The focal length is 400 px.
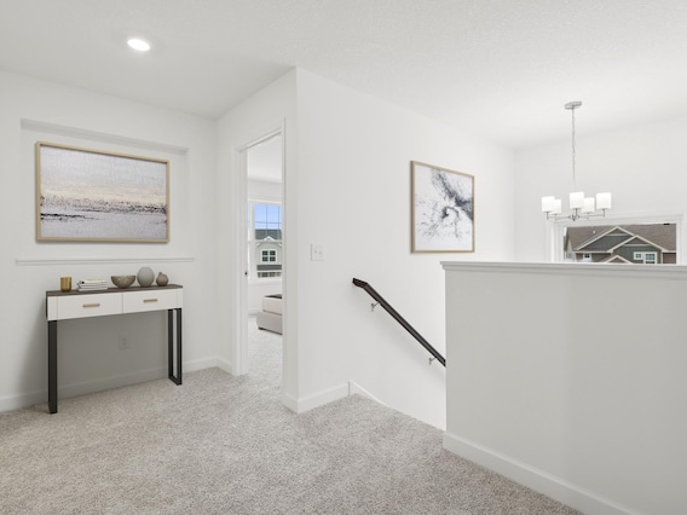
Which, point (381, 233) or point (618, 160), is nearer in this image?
point (381, 233)

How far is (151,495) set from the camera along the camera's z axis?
1.79 m

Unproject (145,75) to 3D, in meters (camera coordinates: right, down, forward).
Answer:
(-1.40, -1.29, 2.82)

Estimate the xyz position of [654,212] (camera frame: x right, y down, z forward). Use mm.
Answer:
(3068, -448, 4006)

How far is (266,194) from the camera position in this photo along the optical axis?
283 inches

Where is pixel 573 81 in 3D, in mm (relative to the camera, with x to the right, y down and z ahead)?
(1721, -1316, 3026)

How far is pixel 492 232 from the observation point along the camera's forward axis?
4.73 m

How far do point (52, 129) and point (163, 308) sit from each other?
1572 mm

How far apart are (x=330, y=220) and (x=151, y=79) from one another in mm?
1648

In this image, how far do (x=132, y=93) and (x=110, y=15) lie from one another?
108 cm

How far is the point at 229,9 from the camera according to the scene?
2081mm

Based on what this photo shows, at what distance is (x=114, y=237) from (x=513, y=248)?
4356mm

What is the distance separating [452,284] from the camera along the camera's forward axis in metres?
2.17

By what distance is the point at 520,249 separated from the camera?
4.99 meters

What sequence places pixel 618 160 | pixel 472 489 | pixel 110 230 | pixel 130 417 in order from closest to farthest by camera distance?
pixel 472 489, pixel 130 417, pixel 110 230, pixel 618 160

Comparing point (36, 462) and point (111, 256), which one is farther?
point (111, 256)

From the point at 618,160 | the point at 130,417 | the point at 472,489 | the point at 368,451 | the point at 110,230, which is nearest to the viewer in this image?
the point at 472,489

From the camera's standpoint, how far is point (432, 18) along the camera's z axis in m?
2.20

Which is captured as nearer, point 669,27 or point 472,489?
point 472,489

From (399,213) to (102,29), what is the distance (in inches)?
95.7

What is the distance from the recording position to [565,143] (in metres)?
4.60

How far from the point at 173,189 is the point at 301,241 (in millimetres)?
1549

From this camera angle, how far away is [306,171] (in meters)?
2.78
